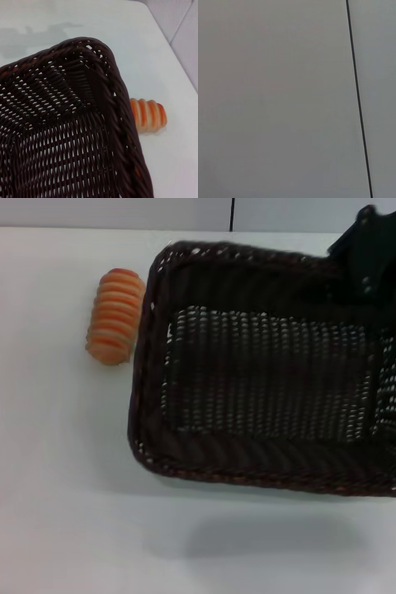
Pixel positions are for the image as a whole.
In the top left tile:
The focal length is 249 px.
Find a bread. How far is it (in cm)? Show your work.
Location: (147, 116)
Edges: (146, 101), (153, 132)
Apparent span = √((153 - 146)² + (132 - 101)²) = 32 px
Real span ≈ 5.5 cm
Distance = focal length · real span / apparent span = 249 · 5.5 / 32 = 42.8 cm
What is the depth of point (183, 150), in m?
0.445
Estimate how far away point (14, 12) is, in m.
0.627
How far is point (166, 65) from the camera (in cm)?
59.1
